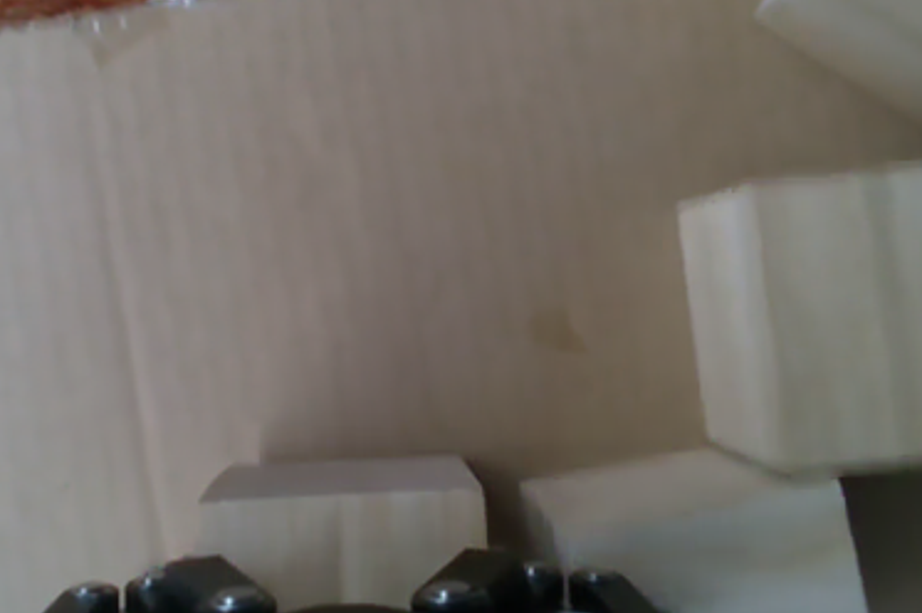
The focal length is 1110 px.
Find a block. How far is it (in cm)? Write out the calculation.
Pixel: (863, 285)
Edge pixels: (849, 173), (886, 465)
Apparent size = √((886 − 849)² + (465 − 173)²) = 294 px
True size ≈ 6.2 cm
Distance from the camera = focal length × true size ÷ apparent size = 1110 × 6.2 ÷ 294 = 23.4 cm
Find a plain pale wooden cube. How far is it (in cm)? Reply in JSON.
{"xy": [337, 530], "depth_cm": 21.6}
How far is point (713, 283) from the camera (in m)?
0.27
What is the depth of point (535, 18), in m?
0.30
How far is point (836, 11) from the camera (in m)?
0.27
